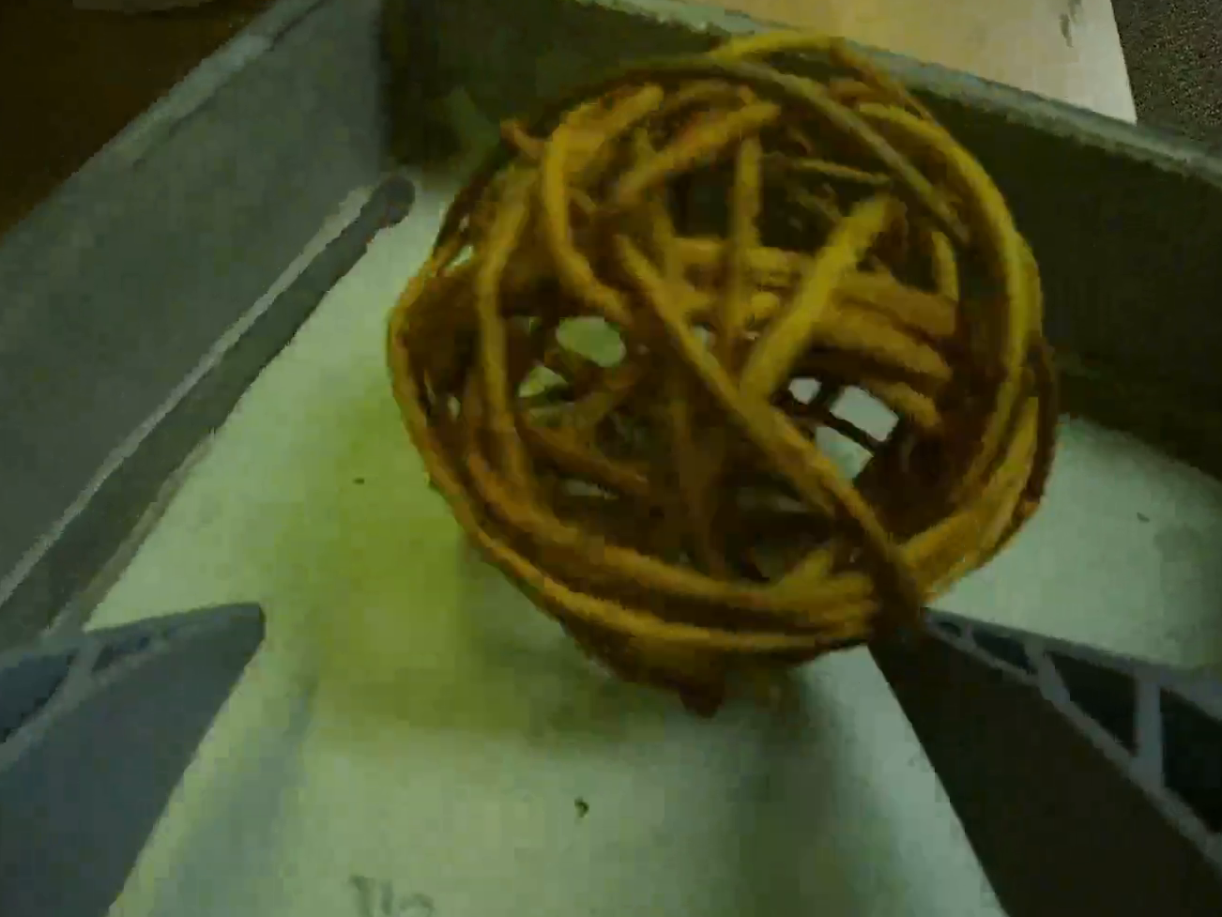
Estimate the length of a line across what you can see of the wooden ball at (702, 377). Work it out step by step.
True span ≈ 6.7 cm
Opposite edges: (441, 497), (1020, 233)
Span in pixels = √((1020 - 441)² + (497 - 233)²) = 636 px
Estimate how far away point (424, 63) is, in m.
0.183
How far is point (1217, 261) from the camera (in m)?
0.122
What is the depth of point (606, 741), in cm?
12.7
